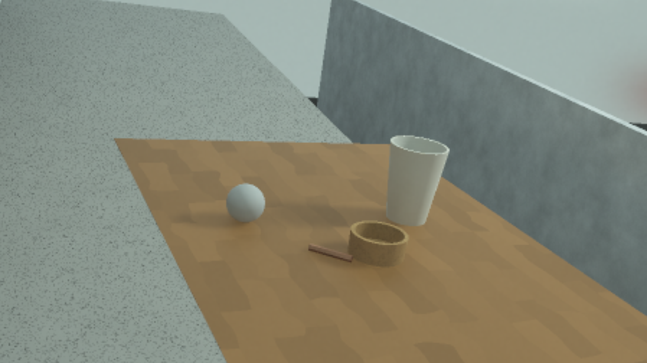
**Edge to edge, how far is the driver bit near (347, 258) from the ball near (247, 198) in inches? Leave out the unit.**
2.9

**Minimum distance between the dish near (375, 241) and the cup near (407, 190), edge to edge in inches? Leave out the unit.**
2.8

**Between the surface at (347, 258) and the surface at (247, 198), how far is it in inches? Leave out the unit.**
5.2

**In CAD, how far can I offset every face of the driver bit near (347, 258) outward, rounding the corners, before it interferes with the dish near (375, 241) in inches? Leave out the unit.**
0.2

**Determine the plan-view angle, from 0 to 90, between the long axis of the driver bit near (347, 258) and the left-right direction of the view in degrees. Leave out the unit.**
22

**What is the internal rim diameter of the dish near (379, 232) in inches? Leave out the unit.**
2.1

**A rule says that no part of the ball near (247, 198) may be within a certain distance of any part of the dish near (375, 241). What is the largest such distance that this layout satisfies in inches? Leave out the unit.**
4.0

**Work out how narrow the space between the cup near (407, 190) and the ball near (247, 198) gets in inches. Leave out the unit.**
6.2

